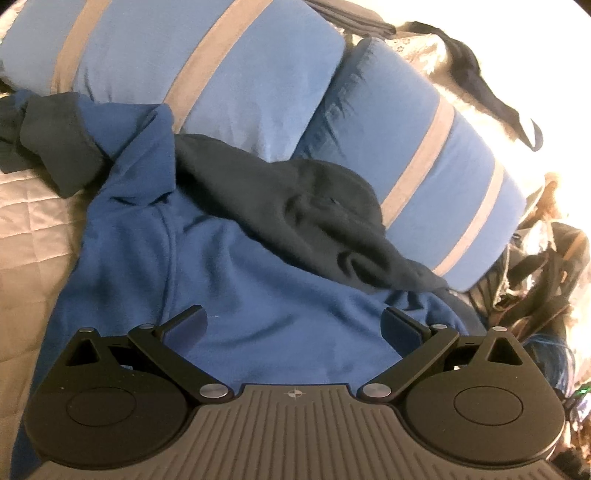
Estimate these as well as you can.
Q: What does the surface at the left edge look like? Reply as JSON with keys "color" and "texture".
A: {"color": "beige", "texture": "quilted"}
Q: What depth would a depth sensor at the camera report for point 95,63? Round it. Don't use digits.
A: Twenty-four centimetres.
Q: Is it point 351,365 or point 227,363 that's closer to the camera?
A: Point 227,363.
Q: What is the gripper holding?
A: The gripper is open and isn't holding anything.
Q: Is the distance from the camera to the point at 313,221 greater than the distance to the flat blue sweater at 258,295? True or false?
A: True.
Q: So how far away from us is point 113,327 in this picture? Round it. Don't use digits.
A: Eighteen centimetres.
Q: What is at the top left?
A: It is a padded, cushion-like object with tan stripes.
